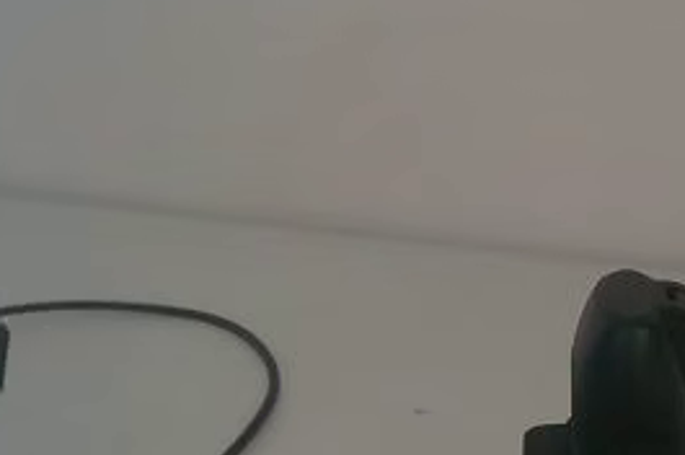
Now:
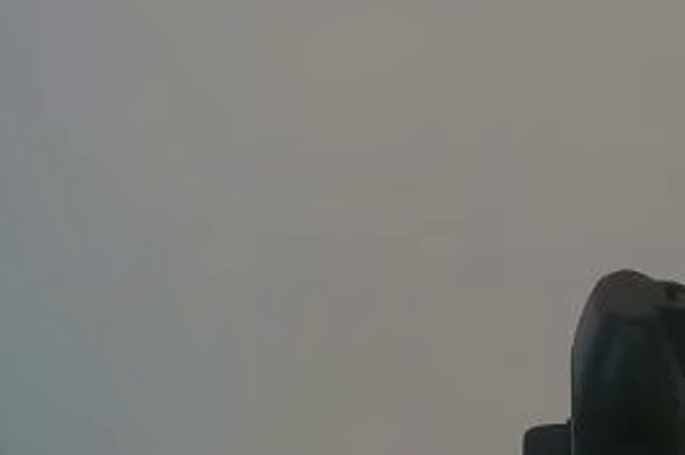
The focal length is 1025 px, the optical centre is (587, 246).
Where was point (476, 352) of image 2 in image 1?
out of view
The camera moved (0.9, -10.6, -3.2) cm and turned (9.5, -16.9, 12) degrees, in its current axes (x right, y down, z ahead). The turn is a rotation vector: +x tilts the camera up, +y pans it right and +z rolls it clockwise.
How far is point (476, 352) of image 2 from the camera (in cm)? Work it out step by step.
Same point in image 1: out of view, so can't triangulate
Depth by eye ≈ 67.2 cm
